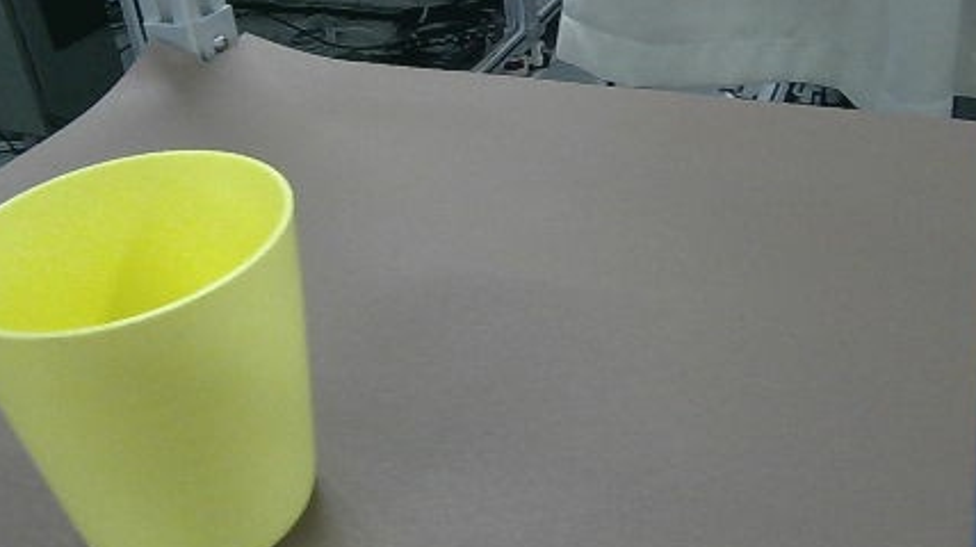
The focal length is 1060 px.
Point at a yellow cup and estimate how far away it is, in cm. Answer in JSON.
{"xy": [176, 377], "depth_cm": 22.9}
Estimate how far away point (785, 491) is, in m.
0.271
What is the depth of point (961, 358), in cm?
30.8
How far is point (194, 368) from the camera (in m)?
0.230
